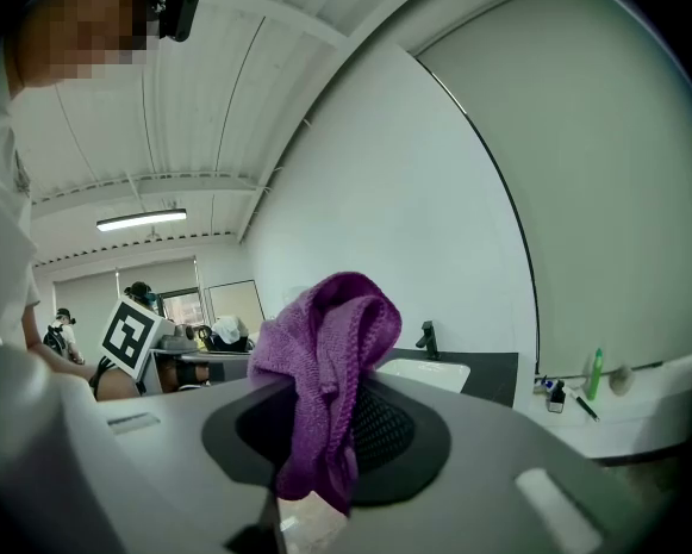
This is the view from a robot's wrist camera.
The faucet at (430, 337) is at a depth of 0.8 m.
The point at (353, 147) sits 1.1 m from the camera.
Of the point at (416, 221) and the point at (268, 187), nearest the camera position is the point at (416, 221).
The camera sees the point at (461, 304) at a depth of 0.8 m.
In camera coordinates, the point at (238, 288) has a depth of 3.4 m.
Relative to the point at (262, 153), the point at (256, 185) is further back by 0.3 m.
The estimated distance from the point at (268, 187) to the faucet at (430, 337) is 2.6 m.
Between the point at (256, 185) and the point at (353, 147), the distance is 1.7 m.
